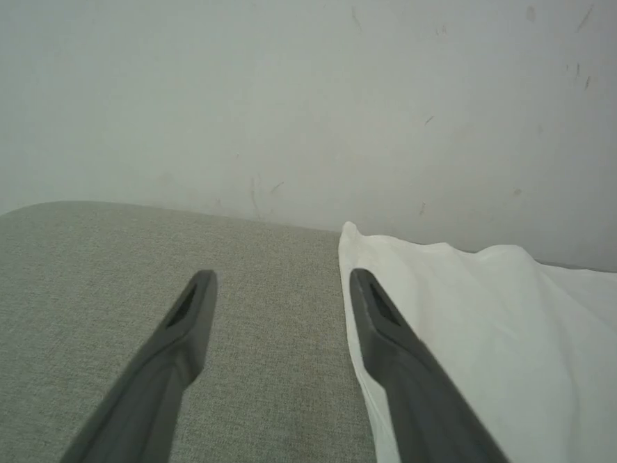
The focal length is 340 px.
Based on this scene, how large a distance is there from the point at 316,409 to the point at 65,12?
0.570 meters

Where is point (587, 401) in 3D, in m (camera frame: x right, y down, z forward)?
(0.174, 0.106, 0.213)

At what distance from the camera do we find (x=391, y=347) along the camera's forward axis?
7.8 cm

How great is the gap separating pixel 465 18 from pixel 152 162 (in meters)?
0.471

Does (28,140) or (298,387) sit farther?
(28,140)

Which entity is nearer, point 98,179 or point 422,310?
point 422,310

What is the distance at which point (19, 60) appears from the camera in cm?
47.3

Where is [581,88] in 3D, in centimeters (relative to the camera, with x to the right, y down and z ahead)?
(34.0, -17.9, 42.9)

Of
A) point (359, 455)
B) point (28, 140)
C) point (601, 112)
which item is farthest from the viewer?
point (28, 140)

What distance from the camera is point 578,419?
7.92 inches

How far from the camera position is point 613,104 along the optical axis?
0.434 metres

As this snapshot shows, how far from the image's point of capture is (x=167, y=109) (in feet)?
1.612

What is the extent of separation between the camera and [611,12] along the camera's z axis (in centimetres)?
38.7

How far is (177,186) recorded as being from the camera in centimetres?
55.1

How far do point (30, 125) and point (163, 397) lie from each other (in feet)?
2.126

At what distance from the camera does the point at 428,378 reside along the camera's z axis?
0.069 metres

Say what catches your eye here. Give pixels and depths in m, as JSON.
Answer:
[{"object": "wall", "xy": [298, 93], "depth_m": 0.465}]

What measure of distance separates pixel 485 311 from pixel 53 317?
328 millimetres
